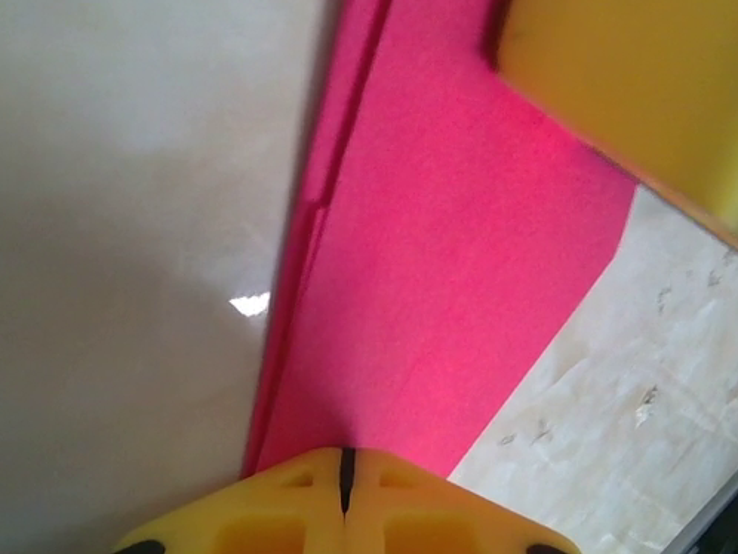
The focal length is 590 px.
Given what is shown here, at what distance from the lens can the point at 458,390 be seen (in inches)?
4.37

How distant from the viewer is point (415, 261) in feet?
0.29

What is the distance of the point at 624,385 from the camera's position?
170 millimetres

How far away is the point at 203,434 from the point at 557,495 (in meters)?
0.12

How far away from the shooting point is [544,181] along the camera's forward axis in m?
0.11

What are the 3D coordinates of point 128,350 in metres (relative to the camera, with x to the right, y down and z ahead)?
(-0.027, 0.008, 0.064)

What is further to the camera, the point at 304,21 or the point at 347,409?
the point at 347,409

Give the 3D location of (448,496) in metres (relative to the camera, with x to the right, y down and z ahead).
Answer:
(0.010, 0.028, 0.075)

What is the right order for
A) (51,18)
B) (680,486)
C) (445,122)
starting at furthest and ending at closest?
(680,486) → (445,122) → (51,18)

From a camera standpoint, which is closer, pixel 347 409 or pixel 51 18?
pixel 51 18

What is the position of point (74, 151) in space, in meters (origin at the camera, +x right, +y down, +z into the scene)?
(-0.028, -0.012, 0.054)

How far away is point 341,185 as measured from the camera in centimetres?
7.5

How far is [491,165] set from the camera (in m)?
0.10

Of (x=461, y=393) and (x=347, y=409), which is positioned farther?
(x=461, y=393)

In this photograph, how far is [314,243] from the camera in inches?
2.97

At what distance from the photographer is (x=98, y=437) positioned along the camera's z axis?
65 millimetres

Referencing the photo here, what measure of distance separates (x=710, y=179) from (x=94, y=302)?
0.226 ft

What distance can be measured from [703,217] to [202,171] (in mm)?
60

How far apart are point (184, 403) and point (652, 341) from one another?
5.75 inches

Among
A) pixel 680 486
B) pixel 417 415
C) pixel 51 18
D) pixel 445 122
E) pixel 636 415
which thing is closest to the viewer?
pixel 51 18

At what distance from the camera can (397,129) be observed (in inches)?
3.09

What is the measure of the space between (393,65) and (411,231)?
0.079ft
